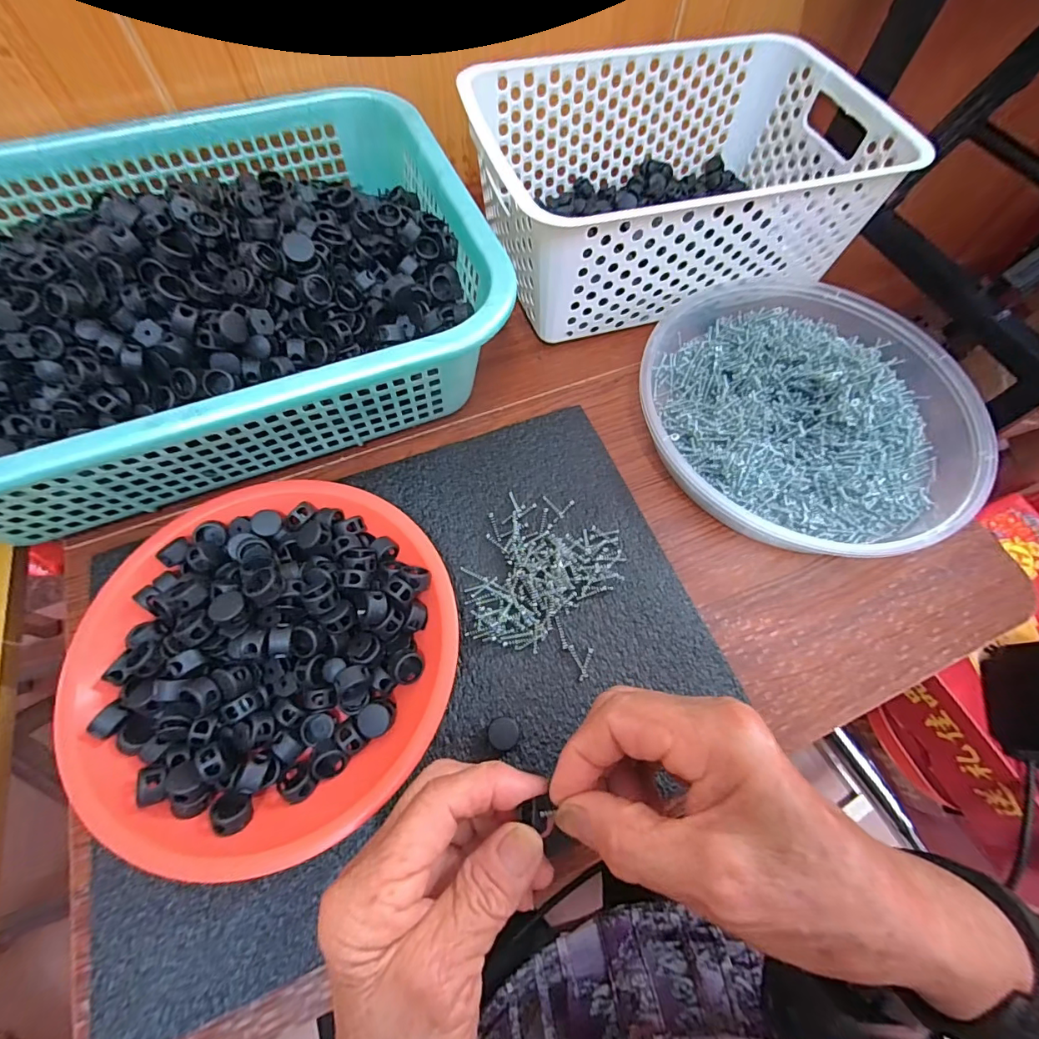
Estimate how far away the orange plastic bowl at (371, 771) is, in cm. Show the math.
Opposite edges: (56, 686), (454, 686)
Real size ≈ 21.1 cm
Apparent size = 454 - 56 = 398 px
Focal length ≈ 470 px
Depth = focal length · real size / apparent size = 470 · 21.1 / 398 = 24.9 cm
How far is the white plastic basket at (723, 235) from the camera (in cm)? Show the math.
Opposite edges: (487, 221), (913, 125)
Real size ≈ 36.0 cm
Apparent size = √((913 - 487)² + (221 - 125)²) = 437 px
Depth = focal length · real size / apparent size = 470 · 36.0 / 437 = 38.7 cm
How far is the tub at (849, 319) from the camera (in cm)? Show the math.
Opposite edges: (643, 417), (992, 419)
Real size ≈ 25.7 cm
Apparent size = √((992 - 643)² + (419 - 417)²) = 349 px
Depth = focal length · real size / apparent size = 470 · 25.7 / 349 = 34.6 cm
